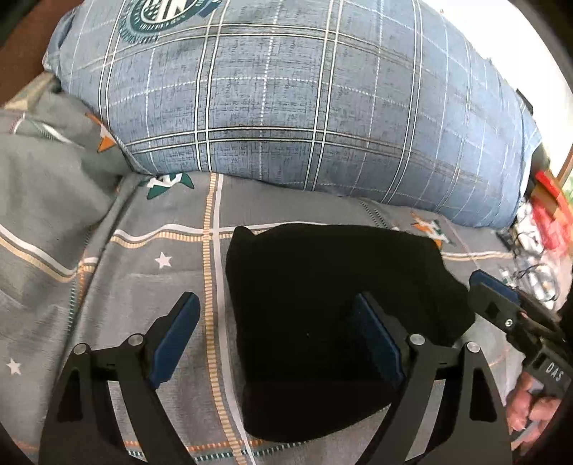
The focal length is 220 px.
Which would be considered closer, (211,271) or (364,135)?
(211,271)

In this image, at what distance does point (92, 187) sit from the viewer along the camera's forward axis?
0.637 feet

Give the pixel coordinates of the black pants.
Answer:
[322, 304]

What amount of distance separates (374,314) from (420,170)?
0.347 metres

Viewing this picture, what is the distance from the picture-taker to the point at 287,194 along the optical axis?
0.308 metres

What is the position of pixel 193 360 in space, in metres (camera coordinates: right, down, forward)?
(-0.063, 0.095, 0.139)

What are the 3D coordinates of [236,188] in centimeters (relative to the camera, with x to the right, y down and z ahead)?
(-5.3, -6.1, 28.5)

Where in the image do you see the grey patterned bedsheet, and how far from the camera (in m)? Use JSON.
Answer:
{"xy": [143, 286], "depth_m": 0.168}

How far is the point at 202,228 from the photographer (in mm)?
228

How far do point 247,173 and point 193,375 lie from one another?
0.254 m

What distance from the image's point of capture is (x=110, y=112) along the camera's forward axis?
20.8 centimetres

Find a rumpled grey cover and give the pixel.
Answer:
[47, 172]

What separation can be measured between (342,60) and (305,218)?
0.756 ft

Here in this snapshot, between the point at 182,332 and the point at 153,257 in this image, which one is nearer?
the point at 182,332

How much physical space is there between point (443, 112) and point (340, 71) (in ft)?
0.699

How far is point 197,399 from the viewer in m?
0.119

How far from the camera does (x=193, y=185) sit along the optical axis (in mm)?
268

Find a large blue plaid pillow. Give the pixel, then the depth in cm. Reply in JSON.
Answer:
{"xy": [304, 107], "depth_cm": 25.4}

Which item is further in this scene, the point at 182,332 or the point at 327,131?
the point at 327,131

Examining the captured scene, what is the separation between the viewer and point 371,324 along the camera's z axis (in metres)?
0.090

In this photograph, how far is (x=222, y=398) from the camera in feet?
0.407
